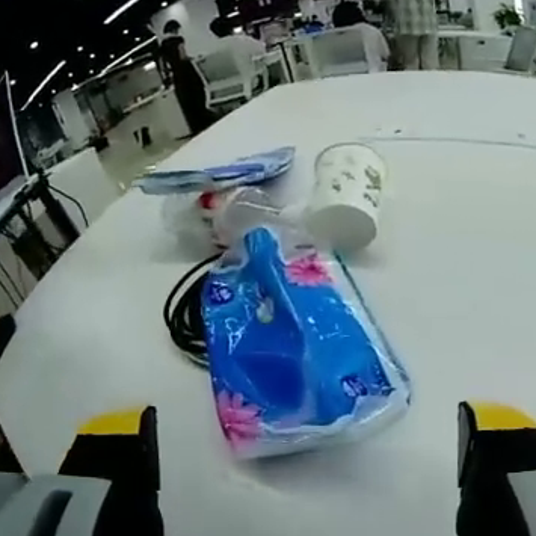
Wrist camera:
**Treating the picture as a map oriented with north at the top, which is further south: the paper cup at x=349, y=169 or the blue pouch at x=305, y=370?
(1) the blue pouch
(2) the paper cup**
(1) the blue pouch

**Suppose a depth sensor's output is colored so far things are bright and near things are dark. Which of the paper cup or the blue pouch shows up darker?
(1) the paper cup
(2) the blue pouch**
(2) the blue pouch

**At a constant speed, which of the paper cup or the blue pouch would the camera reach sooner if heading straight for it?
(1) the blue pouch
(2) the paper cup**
(1) the blue pouch

